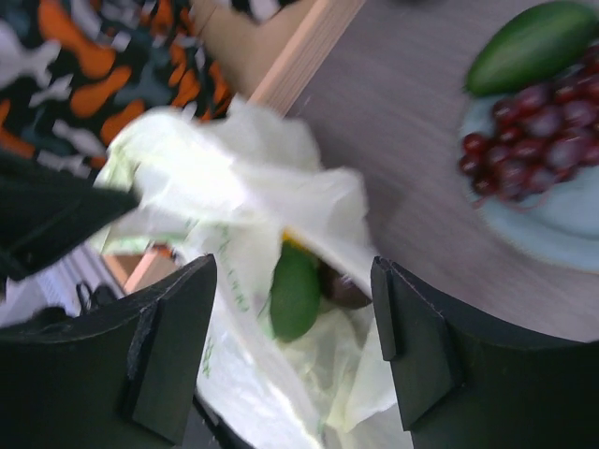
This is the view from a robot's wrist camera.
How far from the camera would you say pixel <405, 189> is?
0.373 meters or so.
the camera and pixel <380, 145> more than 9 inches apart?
Yes.
